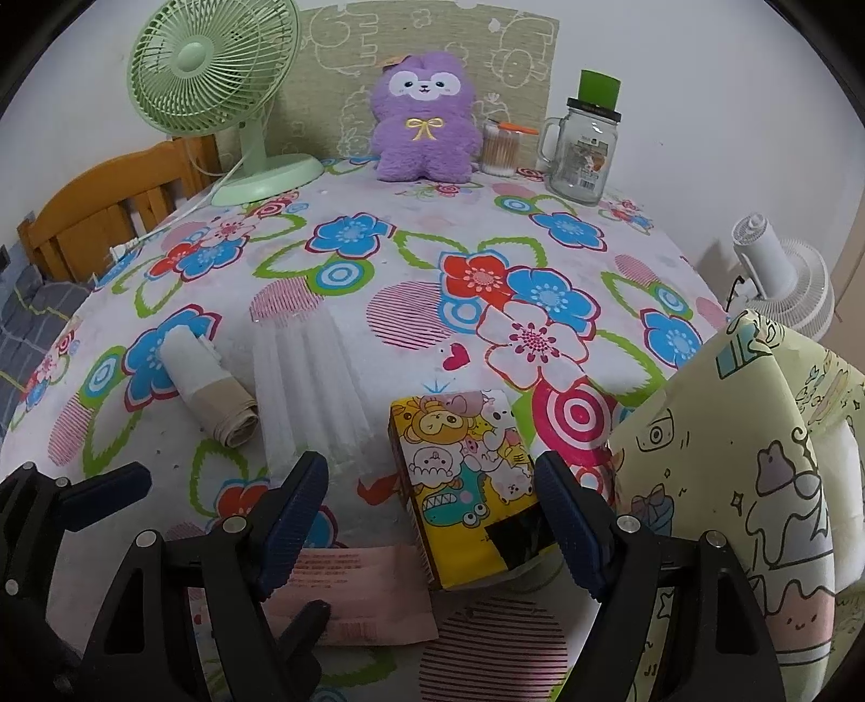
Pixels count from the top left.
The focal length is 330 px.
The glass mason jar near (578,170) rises 13cm from the tabletop.
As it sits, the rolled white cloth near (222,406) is 2cm tall.
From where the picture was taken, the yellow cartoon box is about 11cm away.
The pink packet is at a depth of 10cm.
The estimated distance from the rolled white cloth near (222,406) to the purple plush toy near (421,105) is 39cm.
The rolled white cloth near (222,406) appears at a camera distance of 14cm.
